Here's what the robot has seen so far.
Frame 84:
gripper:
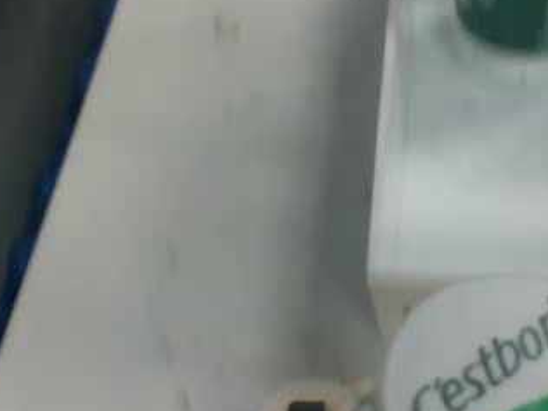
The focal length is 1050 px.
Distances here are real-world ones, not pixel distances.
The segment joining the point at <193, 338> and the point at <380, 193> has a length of 4.5 in.
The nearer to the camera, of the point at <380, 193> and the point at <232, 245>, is the point at <380, 193>.
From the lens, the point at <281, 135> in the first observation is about 18.8 in away.
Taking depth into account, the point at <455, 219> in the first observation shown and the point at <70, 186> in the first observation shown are 6.9 in apart.
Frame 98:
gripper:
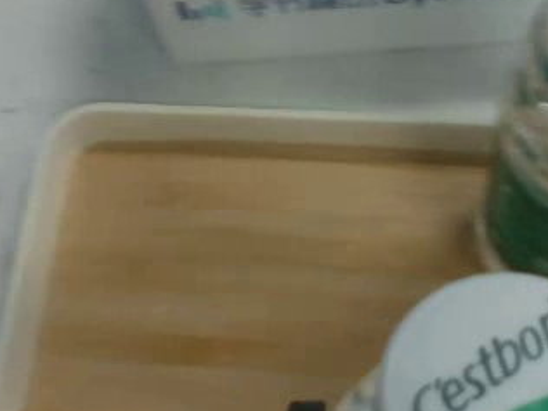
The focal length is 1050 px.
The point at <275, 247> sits 15.3 in from the camera.
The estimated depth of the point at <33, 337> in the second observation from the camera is 15.2 in.
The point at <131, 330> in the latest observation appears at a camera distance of 15.1 in.
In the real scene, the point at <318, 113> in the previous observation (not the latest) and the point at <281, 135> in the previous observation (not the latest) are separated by 0.8 in, point to point.
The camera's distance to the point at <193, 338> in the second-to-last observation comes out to 17.5 in.
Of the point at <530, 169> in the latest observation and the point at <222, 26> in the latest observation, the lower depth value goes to the point at <530, 169> in the latest observation.
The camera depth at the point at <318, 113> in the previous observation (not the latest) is 18.8 in.
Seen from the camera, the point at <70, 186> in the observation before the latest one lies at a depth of 19.1 in.
